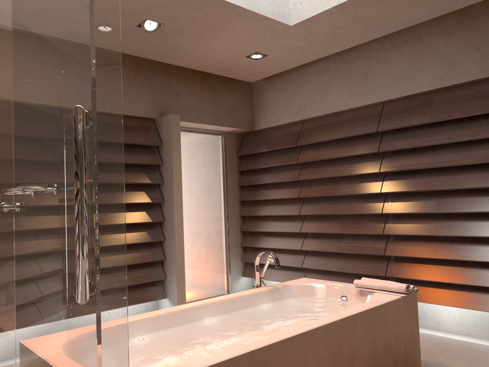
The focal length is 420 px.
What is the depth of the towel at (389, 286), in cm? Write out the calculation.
Opposite edges: (353, 281), (418, 290)
Physical span ≈ 41.6 cm
Span in the image = √((418 − 353)² + (290 − 281)²) = 66 px
Depth = focal length × physical span ÷ span in the image = 420 × 41.6 ÷ 66 = 264.7 cm
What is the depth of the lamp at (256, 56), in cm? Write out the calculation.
Opposite edges: (245, 56), (267, 55)
Physical span ≈ 20.9 cm
Span in the image = √((267 − 245)² + (56 − 55)²) = 22 px
Depth = focal length × physical span ÷ span in the image = 420 × 20.9 ÷ 22 = 399.0 cm
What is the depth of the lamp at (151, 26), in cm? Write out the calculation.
Opposite edges: (136, 26), (163, 24)
Physical span ≈ 21.2 cm
Span in the image = √((163 − 136)² + (26 − 24)²) = 27 px
Depth = focal length × physical span ÷ span in the image = 420 × 21.2 ÷ 27 = 329.8 cm
